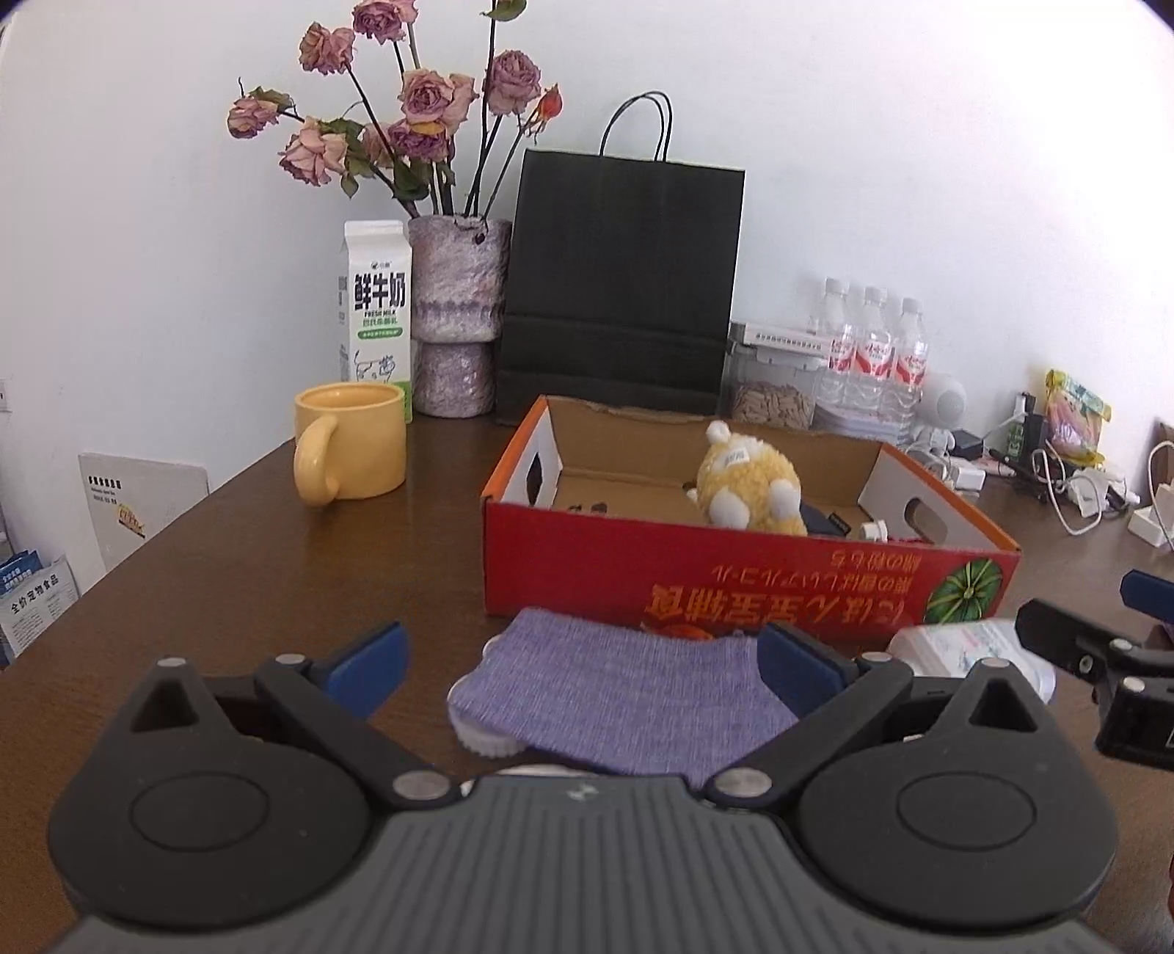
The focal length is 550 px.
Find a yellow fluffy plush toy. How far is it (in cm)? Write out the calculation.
Location: (749, 485)
Edge pixels: (699, 468), (801, 497)
Size in the image = sqrt((801 - 699)^2 + (497 - 468)^2) = 106 px
Physical size: about 5.4 cm
Depth = focal length * physical size / size in the image = 550 * 5.4 / 106 = 28.0 cm
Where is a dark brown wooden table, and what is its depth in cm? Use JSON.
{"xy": [243, 558], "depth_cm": 31.2}
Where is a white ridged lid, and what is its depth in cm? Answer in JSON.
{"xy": [485, 738], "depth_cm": 19.7}
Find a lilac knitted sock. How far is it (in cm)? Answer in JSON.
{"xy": [624, 698], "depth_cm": 23.0}
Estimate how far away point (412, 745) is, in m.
0.204
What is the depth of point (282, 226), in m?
0.652
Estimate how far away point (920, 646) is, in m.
0.227
